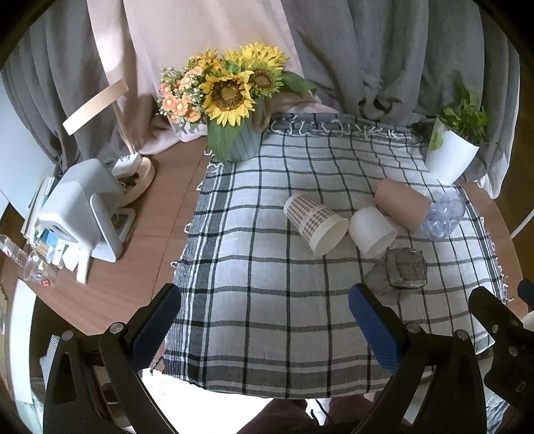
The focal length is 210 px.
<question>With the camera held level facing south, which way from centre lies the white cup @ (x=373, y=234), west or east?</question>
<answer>west</answer>
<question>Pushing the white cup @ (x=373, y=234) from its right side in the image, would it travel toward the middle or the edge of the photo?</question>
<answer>the middle</answer>
